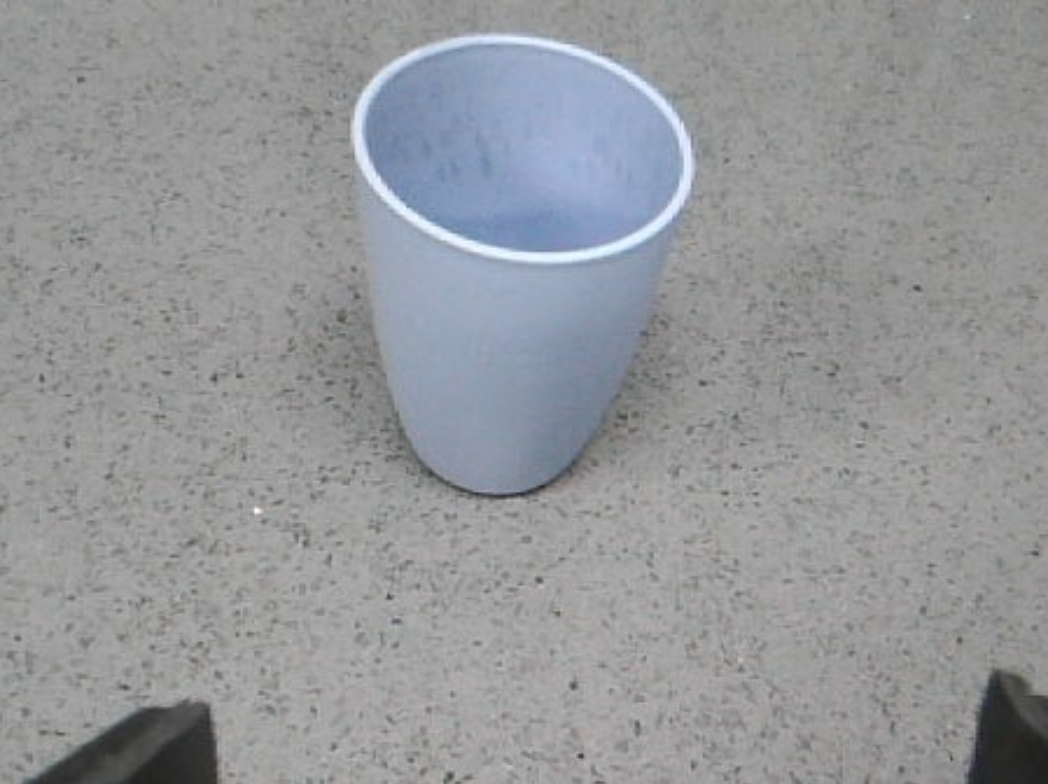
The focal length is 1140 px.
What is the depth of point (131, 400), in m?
0.332
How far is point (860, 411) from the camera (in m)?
0.369
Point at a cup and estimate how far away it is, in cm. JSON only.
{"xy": [526, 180], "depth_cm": 31.1}
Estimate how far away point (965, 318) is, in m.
0.402
